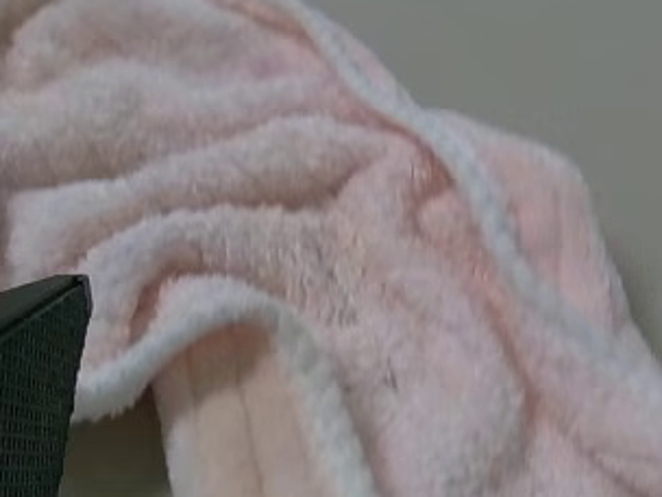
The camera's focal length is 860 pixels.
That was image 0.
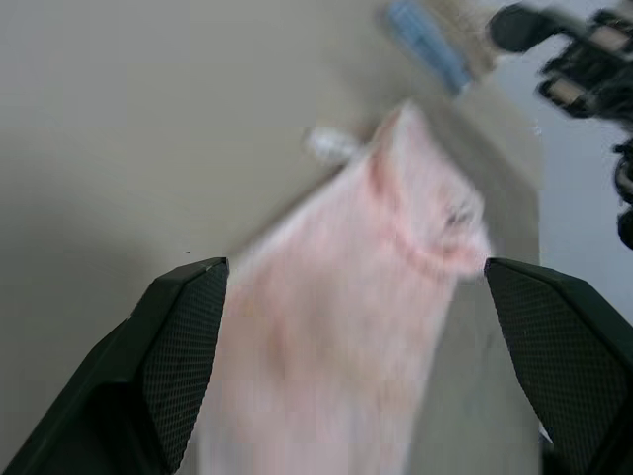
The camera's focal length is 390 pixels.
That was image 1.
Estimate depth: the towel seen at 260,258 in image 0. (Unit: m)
0.233 m
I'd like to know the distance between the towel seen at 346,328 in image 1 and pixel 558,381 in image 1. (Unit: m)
0.137 m
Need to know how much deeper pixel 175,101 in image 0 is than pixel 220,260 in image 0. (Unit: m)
0.043 m
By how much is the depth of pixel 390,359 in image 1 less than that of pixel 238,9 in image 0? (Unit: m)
0.100 m
